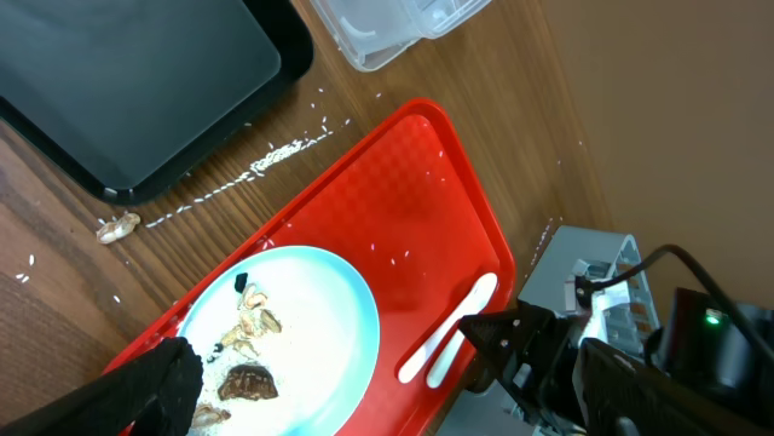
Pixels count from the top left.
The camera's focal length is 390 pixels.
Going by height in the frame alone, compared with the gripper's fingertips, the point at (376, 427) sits lower.
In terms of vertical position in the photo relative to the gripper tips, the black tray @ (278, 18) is further up.
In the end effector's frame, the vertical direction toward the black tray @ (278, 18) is up.
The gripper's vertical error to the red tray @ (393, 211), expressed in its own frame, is 4 inches down.
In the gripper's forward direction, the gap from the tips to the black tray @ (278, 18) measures 10 inches.
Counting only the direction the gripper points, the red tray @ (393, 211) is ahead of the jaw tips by 12 inches.
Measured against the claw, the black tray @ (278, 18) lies left.
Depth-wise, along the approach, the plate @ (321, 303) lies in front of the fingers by 8 inches.
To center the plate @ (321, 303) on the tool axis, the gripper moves 2 inches left and 6 inches down.
